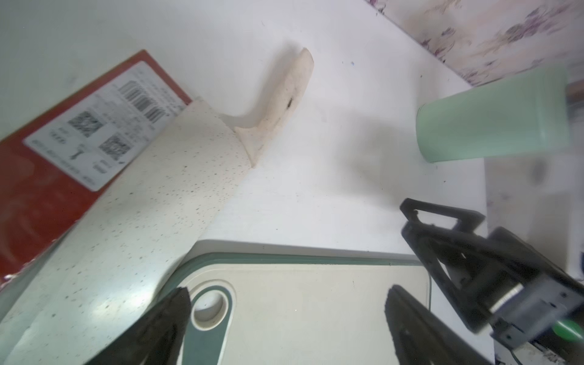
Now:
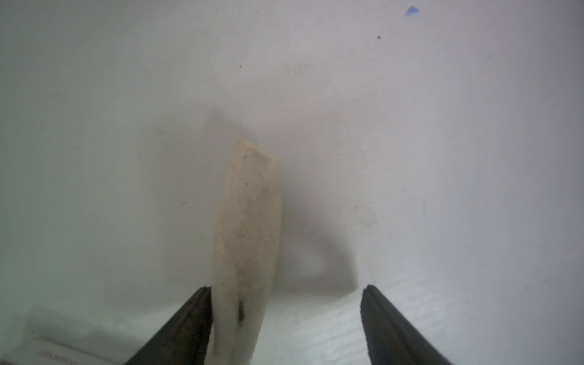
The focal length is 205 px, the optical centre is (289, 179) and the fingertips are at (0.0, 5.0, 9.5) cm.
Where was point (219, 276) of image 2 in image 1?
[285, 86]
